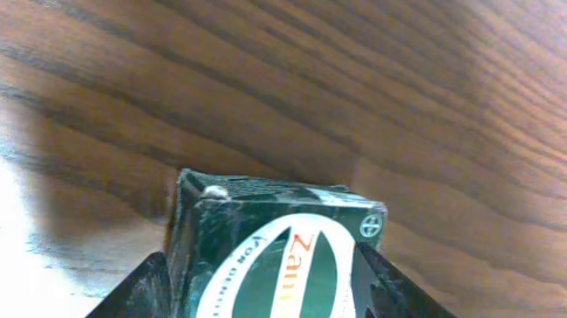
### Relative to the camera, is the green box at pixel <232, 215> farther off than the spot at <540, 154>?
no

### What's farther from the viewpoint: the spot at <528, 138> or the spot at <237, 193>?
spot at <528, 138>

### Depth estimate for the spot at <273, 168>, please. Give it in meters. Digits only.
0.128

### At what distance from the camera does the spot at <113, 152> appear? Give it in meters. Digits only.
0.102

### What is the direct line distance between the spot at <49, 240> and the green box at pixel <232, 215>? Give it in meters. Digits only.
0.052

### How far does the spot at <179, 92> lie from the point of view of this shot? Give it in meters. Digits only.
0.108

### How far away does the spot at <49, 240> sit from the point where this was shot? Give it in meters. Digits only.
0.098

